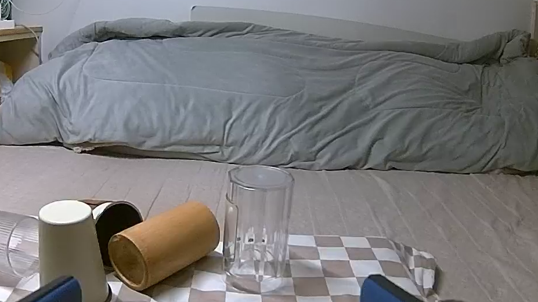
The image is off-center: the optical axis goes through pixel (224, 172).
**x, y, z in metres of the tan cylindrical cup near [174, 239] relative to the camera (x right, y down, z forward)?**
(-0.056, 0.072, 0.464)

